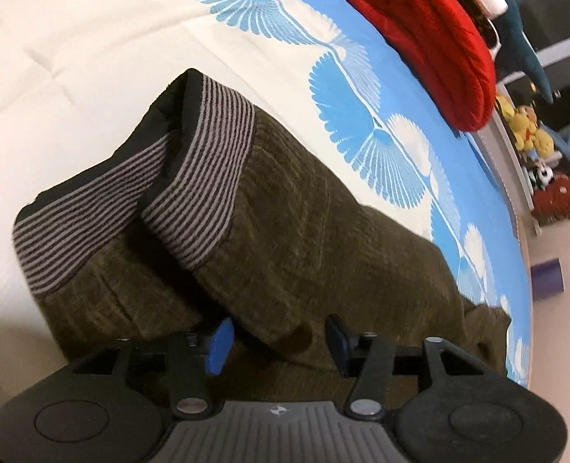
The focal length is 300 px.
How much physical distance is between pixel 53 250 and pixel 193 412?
0.086m

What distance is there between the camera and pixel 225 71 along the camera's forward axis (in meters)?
0.244

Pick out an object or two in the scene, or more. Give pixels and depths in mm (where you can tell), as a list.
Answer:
- purple block (546, 279)
- bedspread (368, 115): 397 mm

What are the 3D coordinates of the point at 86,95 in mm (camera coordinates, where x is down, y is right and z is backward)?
(-99, -139, -157)

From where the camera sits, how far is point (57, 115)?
0.141 m

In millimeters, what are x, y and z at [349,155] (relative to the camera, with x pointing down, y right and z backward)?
(-88, 75, -330)

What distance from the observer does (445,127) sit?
0.701m

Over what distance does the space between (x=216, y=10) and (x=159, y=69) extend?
140 mm

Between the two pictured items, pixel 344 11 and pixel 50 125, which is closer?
pixel 50 125

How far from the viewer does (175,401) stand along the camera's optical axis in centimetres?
5.8

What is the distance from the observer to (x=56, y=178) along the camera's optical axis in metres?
0.136

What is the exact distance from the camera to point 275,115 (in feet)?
0.880

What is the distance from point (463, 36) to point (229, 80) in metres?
0.647

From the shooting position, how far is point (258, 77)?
27.1 cm

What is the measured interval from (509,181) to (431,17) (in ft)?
3.439

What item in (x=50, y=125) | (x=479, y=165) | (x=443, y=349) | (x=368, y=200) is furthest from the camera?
(x=479, y=165)

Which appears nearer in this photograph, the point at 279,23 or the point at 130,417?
the point at 130,417

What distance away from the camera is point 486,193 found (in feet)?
2.704
